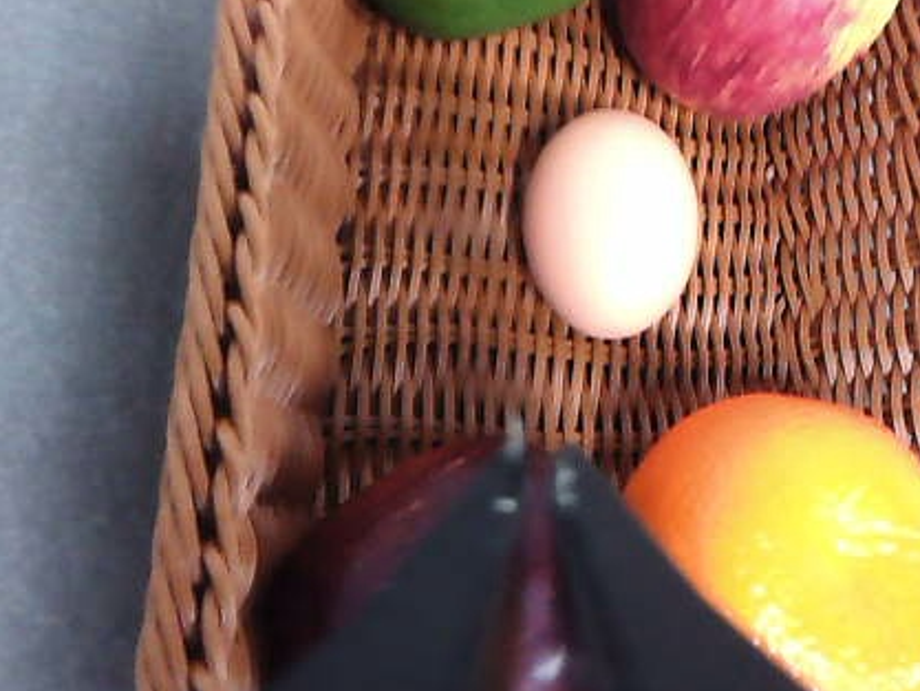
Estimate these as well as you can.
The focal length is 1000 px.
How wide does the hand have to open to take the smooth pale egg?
Approximately 0.043 m.
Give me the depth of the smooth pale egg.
Approximately 0.237 m.
